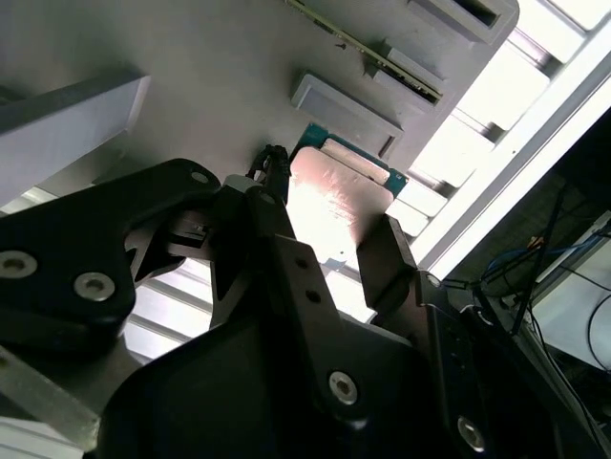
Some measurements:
Which is the closer of the two, the point at (513, 29) or the point at (526, 133)?
1: the point at (513, 29)
2: the point at (526, 133)
1: the point at (513, 29)
Looking at this photo, what's the depth of the point at (403, 198)?
1: 11.9 cm
2: 22.7 cm
3: 6.2 cm
4: 43.4 cm
2: 22.7 cm
camera distance: the point at (520, 123) less than the point at (349, 376)?
1: Yes
2: No
2: No
What's the as-the-crow-flies distance from the point at (513, 29) to the point at (426, 126)?
1: 11.1 cm
2: 2.9 cm
3: 21.9 cm
4: 5.7 cm
4: 5.7 cm
For this image, determine the depth of the point at (426, 126).
1: 10.5 cm
2: 19.8 cm
2: 19.8 cm
does the point at (206, 372) exceed 4 cm in distance from the camera
1: Yes
2: No
1: Yes
